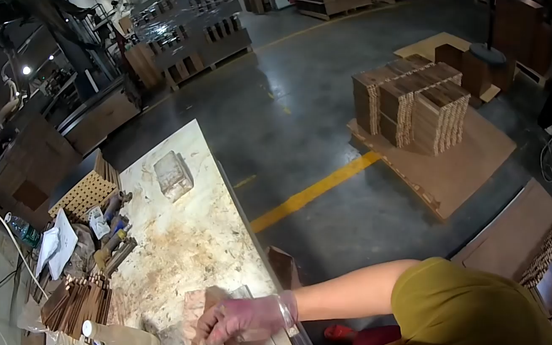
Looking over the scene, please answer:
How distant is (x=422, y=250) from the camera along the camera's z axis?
130.8 centimetres

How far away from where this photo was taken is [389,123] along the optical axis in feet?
5.550

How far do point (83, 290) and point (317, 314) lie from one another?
777mm

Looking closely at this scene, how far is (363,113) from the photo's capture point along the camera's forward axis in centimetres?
182.1

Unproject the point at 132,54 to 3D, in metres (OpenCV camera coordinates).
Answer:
(-3.274, -2.809, 4.902)

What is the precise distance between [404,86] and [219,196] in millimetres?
1433

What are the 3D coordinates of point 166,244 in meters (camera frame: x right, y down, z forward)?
(-0.361, 0.230, 0.774)

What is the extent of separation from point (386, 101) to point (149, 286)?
168.5 centimetres

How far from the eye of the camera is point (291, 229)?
1.670 m

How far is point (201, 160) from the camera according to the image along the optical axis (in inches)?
38.33

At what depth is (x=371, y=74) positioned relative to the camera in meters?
1.663

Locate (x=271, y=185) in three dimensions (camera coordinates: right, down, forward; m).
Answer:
(-0.030, 0.095, 1.931)

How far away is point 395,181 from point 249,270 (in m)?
1.353

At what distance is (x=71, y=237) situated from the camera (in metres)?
0.762

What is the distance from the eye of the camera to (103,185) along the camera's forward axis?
1006mm

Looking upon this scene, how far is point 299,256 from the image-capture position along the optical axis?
5.154ft
